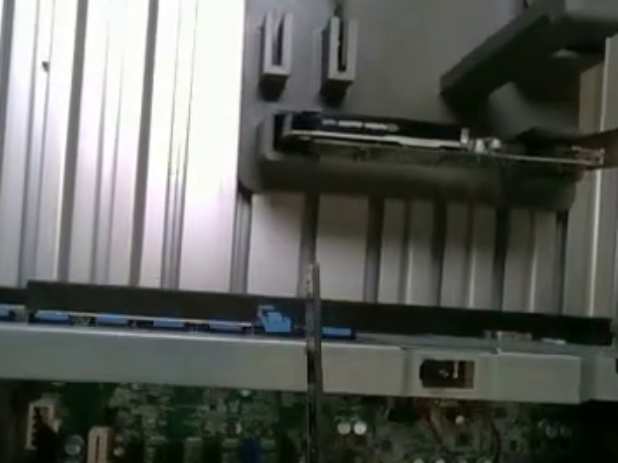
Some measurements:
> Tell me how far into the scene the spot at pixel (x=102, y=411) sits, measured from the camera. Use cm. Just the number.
35.5
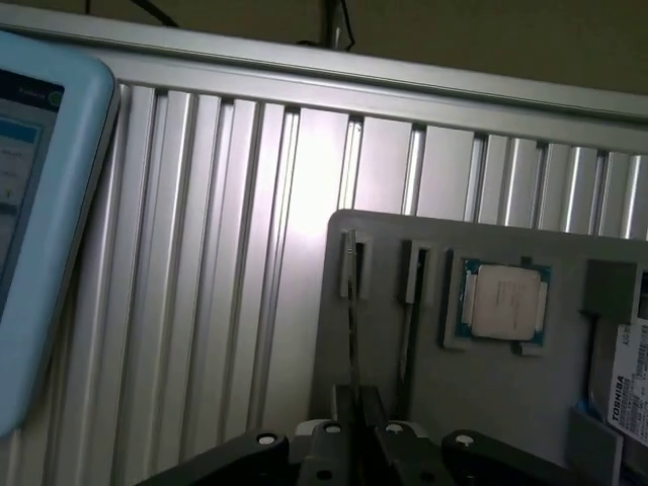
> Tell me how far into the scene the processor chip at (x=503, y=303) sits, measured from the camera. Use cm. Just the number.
23.1
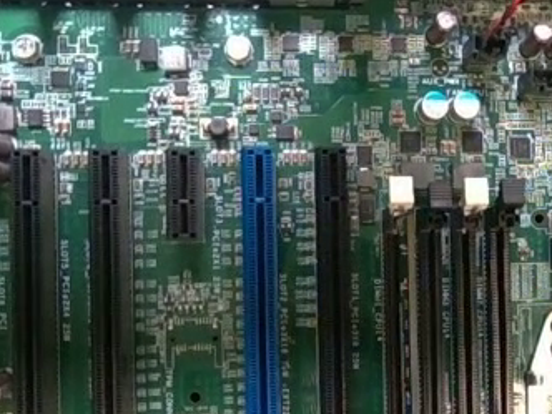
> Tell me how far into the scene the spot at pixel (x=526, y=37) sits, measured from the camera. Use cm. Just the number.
18.6
